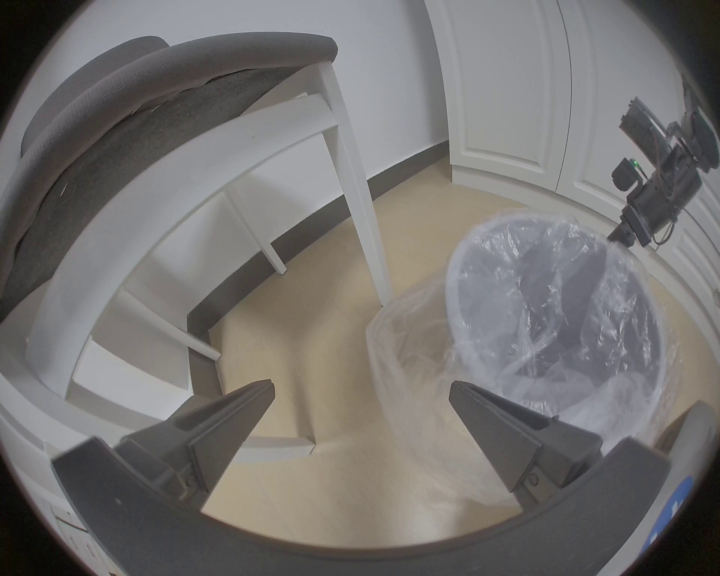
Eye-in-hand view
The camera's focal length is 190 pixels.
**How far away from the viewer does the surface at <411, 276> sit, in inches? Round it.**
About 18 in.

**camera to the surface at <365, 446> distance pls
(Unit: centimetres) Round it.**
About 26 cm.

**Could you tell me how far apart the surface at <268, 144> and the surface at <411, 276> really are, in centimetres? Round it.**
About 41 cm.

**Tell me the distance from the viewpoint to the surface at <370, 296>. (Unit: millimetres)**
About 455 mm.

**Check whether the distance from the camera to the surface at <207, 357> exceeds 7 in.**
Yes.

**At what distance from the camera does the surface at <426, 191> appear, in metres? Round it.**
About 0.71 m.

